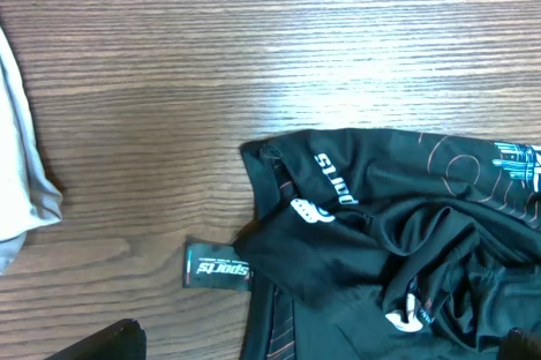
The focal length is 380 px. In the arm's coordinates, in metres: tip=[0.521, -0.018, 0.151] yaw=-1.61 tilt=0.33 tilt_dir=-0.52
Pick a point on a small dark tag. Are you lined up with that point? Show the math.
Small dark tag: at (216, 270)
Where the gripper would land: (286, 225)
Offset right in the picture ≈ -0.046 m
Offset up in the picture ≈ -0.031 m
Picture right, in the arm's axes = (cos(yaw), sin(yaw)) = (cos(-1.61), sin(-1.61)) = (-0.039, -0.999)
Picture up, in the arm's axes = (-sin(yaw), cos(yaw)) = (0.999, -0.039)
Move = offset right · picture right + offset up · picture up = -0.046 · (-0.039, -0.999) + (-0.031) · (0.999, -0.039) = (-0.029, 0.047) m
Goal = tip + move = (0.521, -0.018) + (-0.029, 0.047) = (0.492, 0.029) m
Distance to move = √((-0.029)² + 0.047²) = 0.055 m
Lined up (within 0.02 m)? 0.055 ≥ 0.02, so no
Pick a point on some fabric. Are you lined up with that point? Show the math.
Fabric: at (480, 237)
Where the gripper would land: (286, 225)
Offset right in the picture ≈ 0.135 m
Offset up in the picture ≈ -0.011 m
Picture right, in the arm's axes = (cos(yaw), sin(yaw)) = (cos(-1.61), sin(-1.61)) = (-0.039, -0.999)
Picture up, in the arm's axes = (-sin(yaw), cos(yaw)) = (0.999, -0.039)
Move = offset right · picture right + offset up · picture up = 0.135 · (-0.039, -0.999) + (-0.011) · (0.999, -0.039) = (-0.016, -0.134) m
Goal = tip + move = (0.521, -0.018) + (-0.016, -0.134) = (0.505, -0.152) m
Distance to move = √((-0.016)² + (-0.134)²) = 0.135 m
Lined up (within 0.02 m)? 0.135 ≥ 0.02, so no
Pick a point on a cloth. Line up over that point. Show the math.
Cloth: at (6, 195)
Where the gripper would land: (286, 225)
Offset right in the picture ≈ -0.143 m
Offset up in the picture ≈ 0.024 m
Picture right, in the arm's axes = (cos(yaw), sin(yaw)) = (cos(-1.61), sin(-1.61)) = (-0.039, -0.999)
Picture up, in the arm's axes = (-sin(yaw), cos(yaw)) = (0.999, -0.039)
Move = offset right · picture right + offset up · picture up = -0.143 · (-0.039, -0.999) + 0.024 · (0.999, -0.039) = (0.030, 0.142) m
Goal = tip + move = (0.521, -0.018) + (0.030, 0.142) = (0.551, 0.124) m
Distance to move = √(0.030² + 0.142²) = 0.145 m
Lined up already (within 0.02 m)? 0.145 ≥ 0.02, so no
